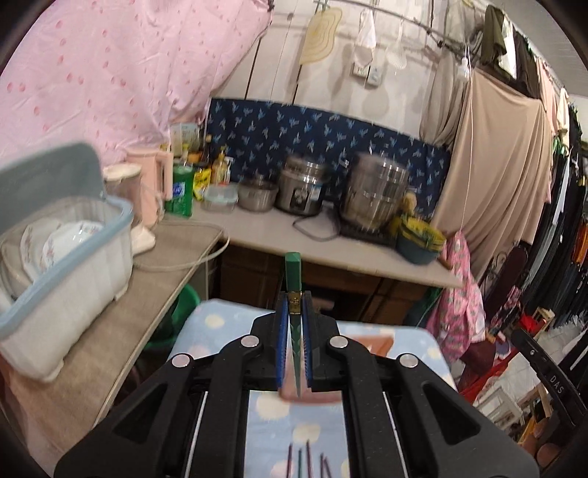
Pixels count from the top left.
**Question:** i need the depth for the point at 333,140
Report lengths in metres.
**Answer:** 1.133 meters.

**Question:** i need the depth for the point at 257,85
Report lengths in metres.
**Answer:** 1.103 meters.

**Question:** i need the depth for the point at 275,161
Report lengths in metres.
**Answer:** 1.231 meters.

**Question:** i need the depth for the point at 460,231
Report lengths in metres.
**Answer:** 1.121 meters.

**Question:** i need the depth for the point at 422,268
Report lengths in metres.
**Answer:** 0.885 meters.

**Question:** i need the depth for the point at 412,187
Report lengths in metres.
**Answer:** 1.168 meters.

